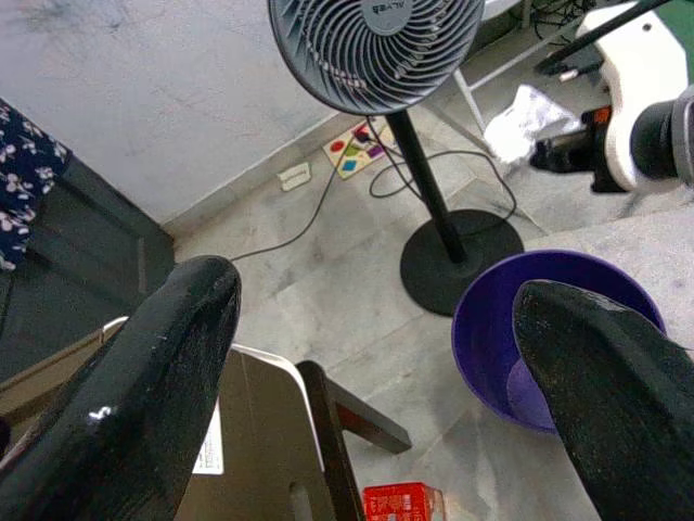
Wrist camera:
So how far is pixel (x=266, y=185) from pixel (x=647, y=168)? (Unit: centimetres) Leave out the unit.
128.2
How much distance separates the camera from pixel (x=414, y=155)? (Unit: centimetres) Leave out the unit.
76.6
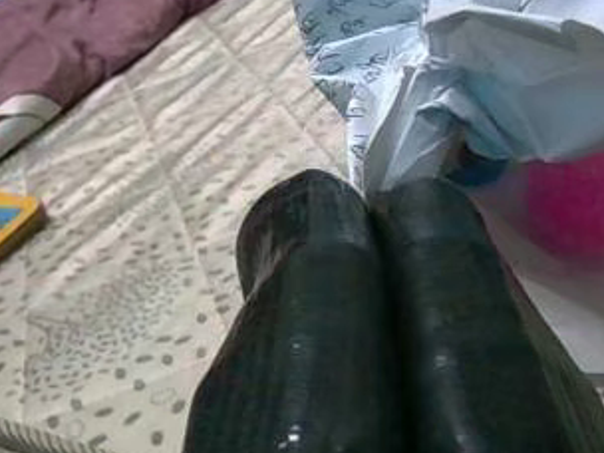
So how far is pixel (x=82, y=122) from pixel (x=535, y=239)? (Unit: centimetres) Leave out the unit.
59.8
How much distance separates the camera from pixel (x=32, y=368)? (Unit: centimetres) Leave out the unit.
40.4
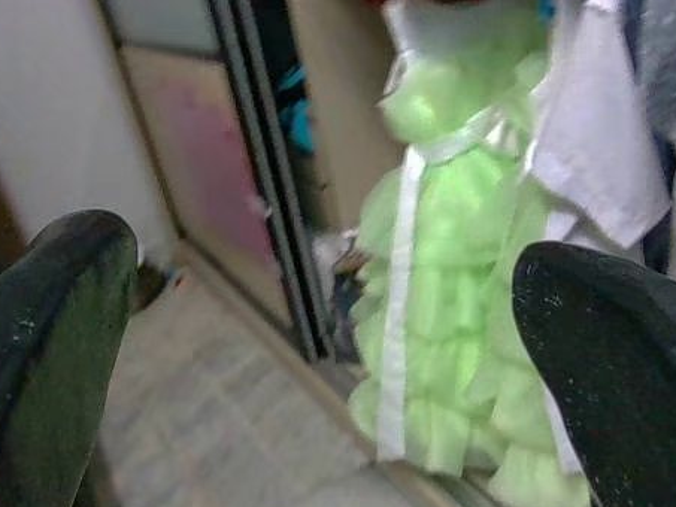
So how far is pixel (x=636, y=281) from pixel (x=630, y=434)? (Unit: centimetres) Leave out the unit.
1.9
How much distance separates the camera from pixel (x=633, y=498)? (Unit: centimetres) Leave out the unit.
7.8
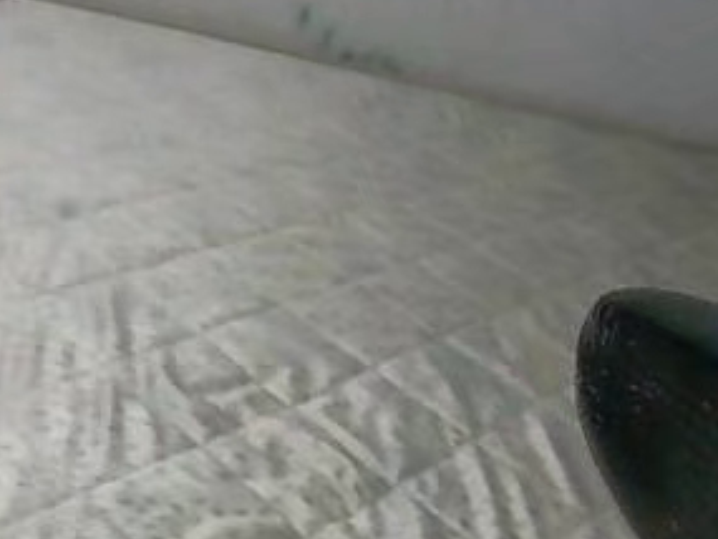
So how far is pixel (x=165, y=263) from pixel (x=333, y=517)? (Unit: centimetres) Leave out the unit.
28.8
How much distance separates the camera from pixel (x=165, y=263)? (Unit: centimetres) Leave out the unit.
83.5
